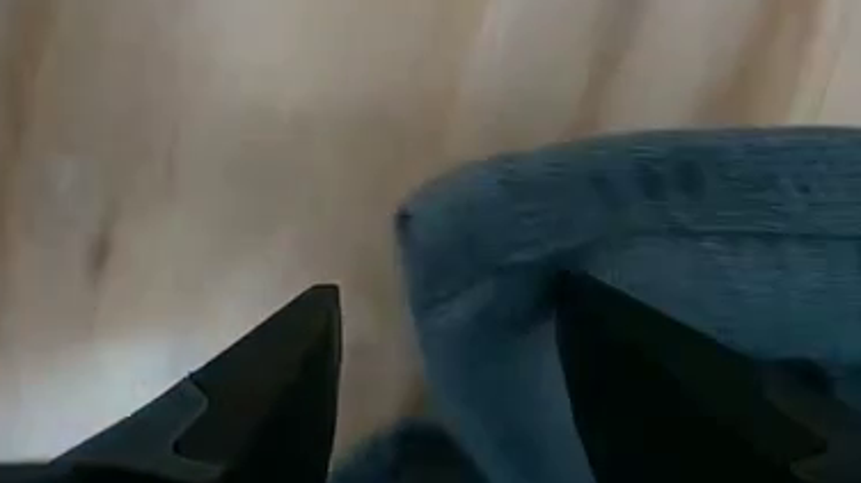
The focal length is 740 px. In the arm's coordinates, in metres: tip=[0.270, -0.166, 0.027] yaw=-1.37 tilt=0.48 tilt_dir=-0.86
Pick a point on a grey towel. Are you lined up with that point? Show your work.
Grey towel: at (461, 296)
Where the gripper would land: (461, 307)
Error right in the image: about -0.004 m
Error up in the image: about 0.005 m
Image right, in the arm's axes = (cos(yaw), sin(yaw)) = (cos(-1.37), sin(-1.37)) = (0.199, -0.980)
Image up, in the arm's axes = (-sin(yaw), cos(yaw)) = (0.980, 0.199)
Move = error right * image right + error up * image up = -0.004 * (0.199, -0.980) + 0.005 * (0.980, 0.199) = (0.004, 0.005) m
Goal = tip + move = (0.270, -0.166) + (0.004, 0.005) = (0.274, -0.161) m
Length of the move = sqrt(0.004^2 + 0.005^2) = 0.006 m
Lined up (within 0.02 m)? 0.006 < 0.02, so yes
